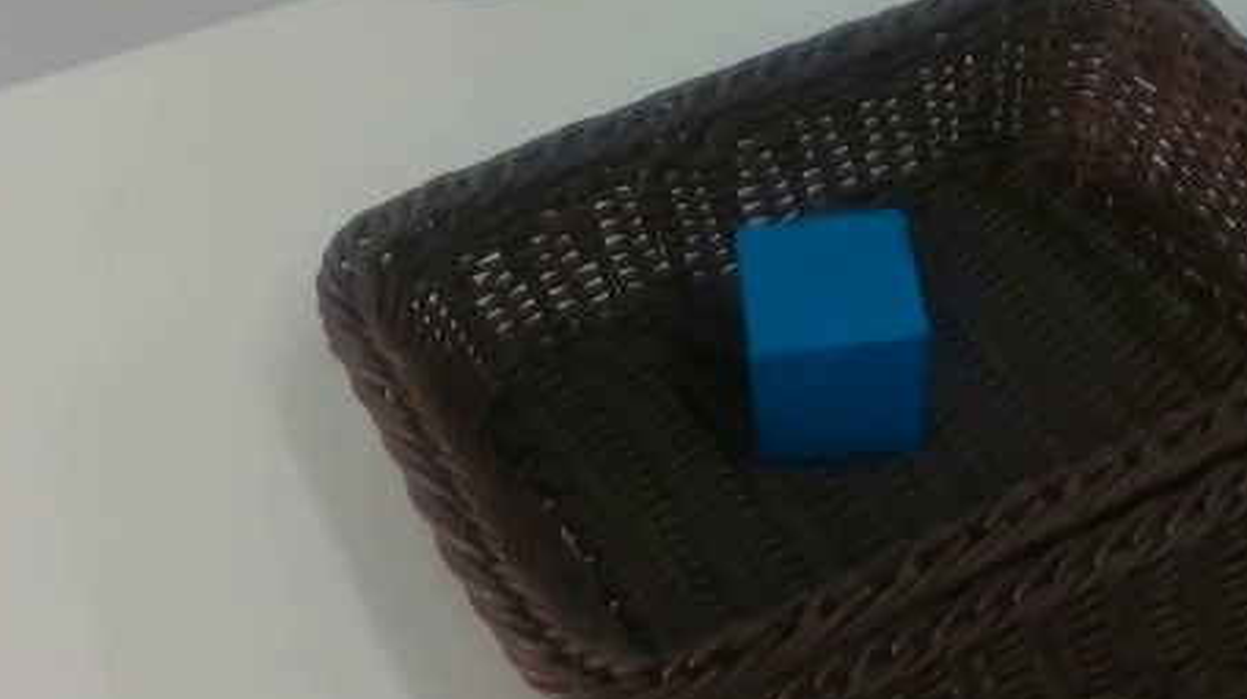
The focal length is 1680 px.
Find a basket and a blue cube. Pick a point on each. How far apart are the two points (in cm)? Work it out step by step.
Basket: at (1168, 254), depth ≈ 55.1 cm
Blue cube: at (832, 287), depth ≈ 47.1 cm
Gap across the image ≈ 11.2 cm
Depth gap = 55.1 - 47.1 = 8.0 cm
Straight-line distance = sqrt(gap across the image^2 + depth gap^2) = sqrt(11.2^2 + 8.0^2) = 13.8 cm
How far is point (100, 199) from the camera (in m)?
0.590
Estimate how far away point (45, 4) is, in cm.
60.8
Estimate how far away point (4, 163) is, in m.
0.601
